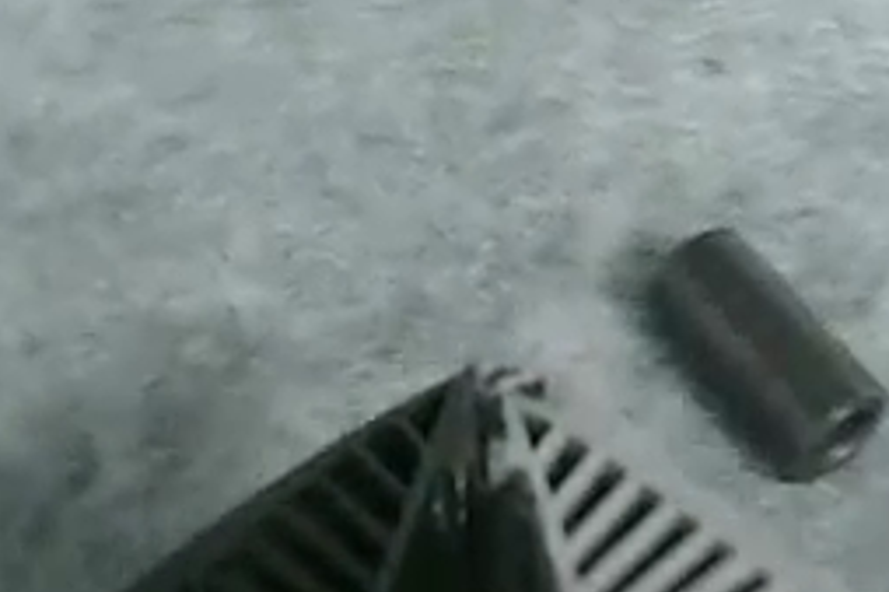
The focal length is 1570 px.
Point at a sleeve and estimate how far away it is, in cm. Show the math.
Location: (768, 352)
Edge pixels: (669, 257), (848, 454)
Size in pixels = sqrt((848 - 669)^2 + (454 - 257)^2) = 266 px
True size ≈ 3.6 cm
Distance = focal length * true size / size in pixels = 1570 * 3.6 / 266 = 21.2 cm
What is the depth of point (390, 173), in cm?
24.7
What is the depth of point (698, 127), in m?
0.26
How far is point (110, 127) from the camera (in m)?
0.25
